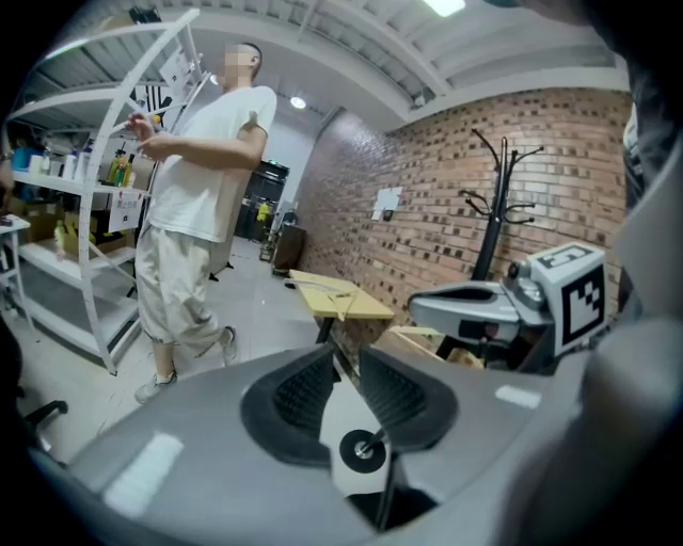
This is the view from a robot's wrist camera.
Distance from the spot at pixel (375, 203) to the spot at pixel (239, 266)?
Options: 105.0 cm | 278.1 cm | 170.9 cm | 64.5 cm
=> 278.1 cm
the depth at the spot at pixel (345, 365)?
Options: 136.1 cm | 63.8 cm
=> 136.1 cm
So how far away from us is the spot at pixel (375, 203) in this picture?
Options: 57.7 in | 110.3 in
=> 57.7 in
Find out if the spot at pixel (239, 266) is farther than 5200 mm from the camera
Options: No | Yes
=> No
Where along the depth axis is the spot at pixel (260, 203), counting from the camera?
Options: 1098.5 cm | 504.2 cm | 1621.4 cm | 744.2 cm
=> 504.2 cm
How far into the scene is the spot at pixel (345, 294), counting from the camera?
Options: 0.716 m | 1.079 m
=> 1.079 m
